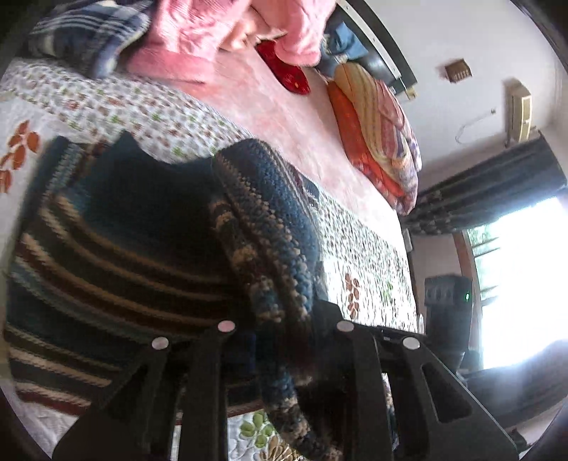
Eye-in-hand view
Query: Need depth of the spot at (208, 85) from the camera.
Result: About 0.313 meters from the camera.
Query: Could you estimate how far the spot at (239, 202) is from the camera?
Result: 0.119 meters from the camera.
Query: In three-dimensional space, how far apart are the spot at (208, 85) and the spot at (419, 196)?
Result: It's about 2.936 meters.
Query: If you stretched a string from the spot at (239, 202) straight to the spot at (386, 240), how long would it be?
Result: The distance is about 0.705 meters.
